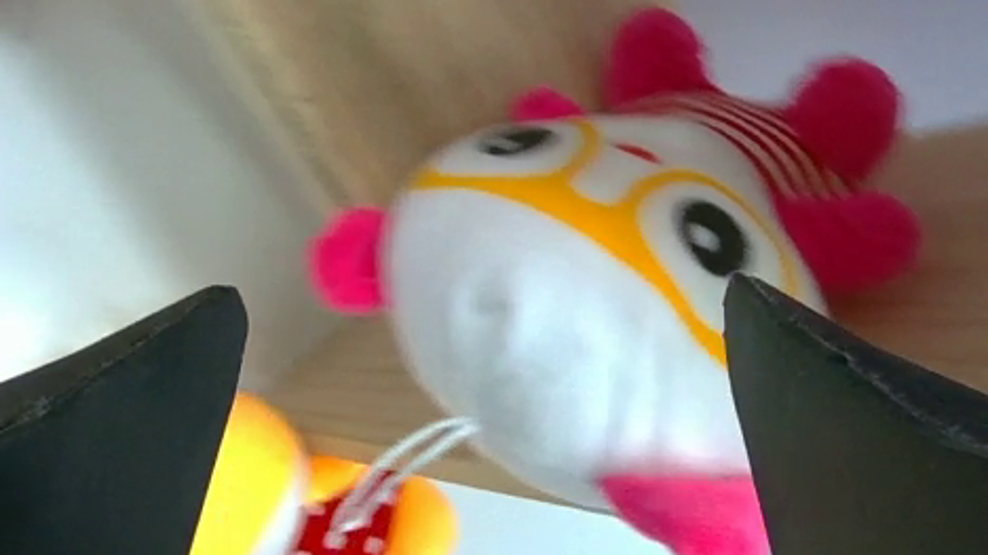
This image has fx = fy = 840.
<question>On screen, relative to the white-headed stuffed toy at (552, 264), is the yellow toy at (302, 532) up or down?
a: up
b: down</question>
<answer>b</answer>
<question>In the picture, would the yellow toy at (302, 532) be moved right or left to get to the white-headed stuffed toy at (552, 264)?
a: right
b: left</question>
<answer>a</answer>
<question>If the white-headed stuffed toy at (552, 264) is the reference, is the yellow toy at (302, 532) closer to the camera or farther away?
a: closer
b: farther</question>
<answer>b</answer>
